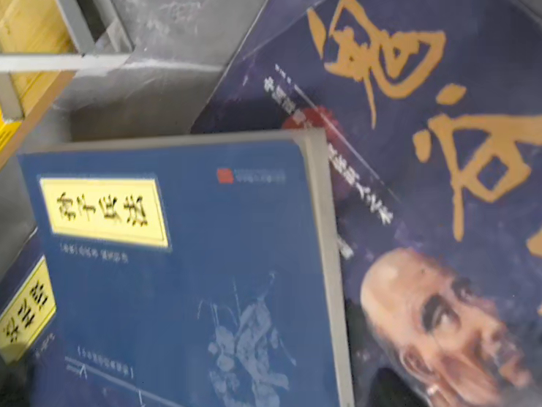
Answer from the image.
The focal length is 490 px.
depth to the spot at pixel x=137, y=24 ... 10 inches.
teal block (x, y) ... Teal block not found.
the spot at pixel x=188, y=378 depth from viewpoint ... 10 inches.
